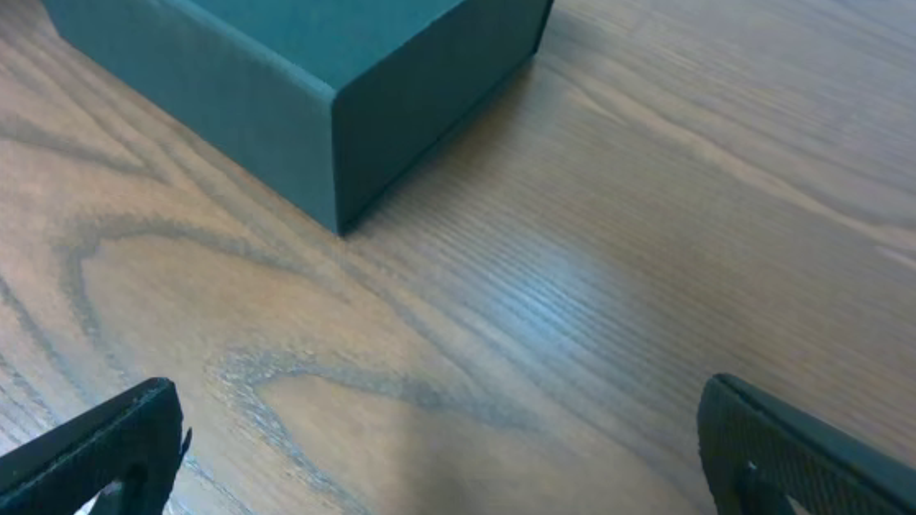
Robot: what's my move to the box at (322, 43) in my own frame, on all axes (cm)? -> Relative to the jaws and in their own frame, the box is 3.8 centimetres to the left, 5.2 centimetres up and 12.0 centimetres forward.
